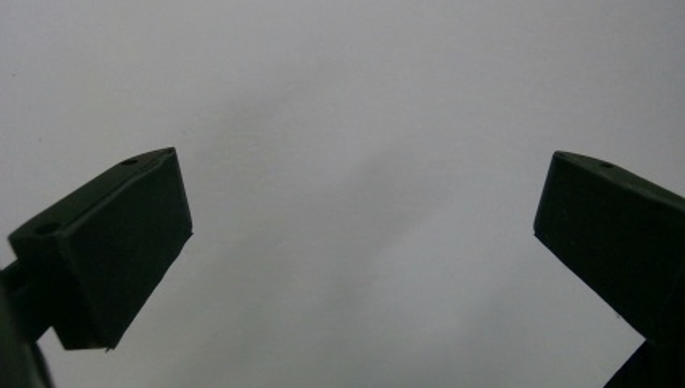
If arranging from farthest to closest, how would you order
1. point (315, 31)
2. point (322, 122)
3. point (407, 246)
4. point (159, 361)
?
point (315, 31), point (322, 122), point (407, 246), point (159, 361)

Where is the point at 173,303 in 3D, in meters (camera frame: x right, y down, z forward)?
(-0.078, 0.050, 0.161)

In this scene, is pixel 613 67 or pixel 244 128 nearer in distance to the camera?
pixel 244 128

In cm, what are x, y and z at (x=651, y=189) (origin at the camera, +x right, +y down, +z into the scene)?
(5.7, -0.1, 6.4)

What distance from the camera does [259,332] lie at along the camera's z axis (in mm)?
160

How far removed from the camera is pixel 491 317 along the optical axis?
0.563 feet

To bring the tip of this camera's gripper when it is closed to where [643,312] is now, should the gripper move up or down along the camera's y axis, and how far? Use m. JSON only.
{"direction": "down", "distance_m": 0.026}

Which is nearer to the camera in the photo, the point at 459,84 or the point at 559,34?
the point at 459,84

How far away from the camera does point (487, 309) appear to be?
17.3 cm

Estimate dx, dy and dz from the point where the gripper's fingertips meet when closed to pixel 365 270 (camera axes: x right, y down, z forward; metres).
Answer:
(0.007, 0.043, 0.067)

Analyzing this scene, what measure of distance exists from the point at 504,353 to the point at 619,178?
127 millimetres

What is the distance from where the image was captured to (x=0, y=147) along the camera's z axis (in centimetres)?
18.0

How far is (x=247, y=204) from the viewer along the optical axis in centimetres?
18.2

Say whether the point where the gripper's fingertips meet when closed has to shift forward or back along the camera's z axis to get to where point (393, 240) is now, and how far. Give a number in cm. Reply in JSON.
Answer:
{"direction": "forward", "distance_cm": 7.4}

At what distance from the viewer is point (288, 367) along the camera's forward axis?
0.155 m

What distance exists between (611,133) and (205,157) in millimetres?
246

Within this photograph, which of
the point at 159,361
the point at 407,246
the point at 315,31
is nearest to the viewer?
the point at 159,361

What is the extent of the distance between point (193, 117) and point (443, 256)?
0.516 ft

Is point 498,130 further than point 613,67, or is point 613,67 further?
point 613,67

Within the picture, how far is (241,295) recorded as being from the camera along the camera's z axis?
0.165m

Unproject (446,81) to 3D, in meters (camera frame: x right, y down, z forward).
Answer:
(0.066, -0.072, 0.223)

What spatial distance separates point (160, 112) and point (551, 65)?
0.251 metres

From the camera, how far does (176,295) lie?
16.2cm

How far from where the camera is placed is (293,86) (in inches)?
8.36

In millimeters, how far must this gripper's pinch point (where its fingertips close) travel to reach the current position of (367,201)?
82

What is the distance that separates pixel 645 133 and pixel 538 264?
0.404ft

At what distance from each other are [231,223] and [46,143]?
110 mm
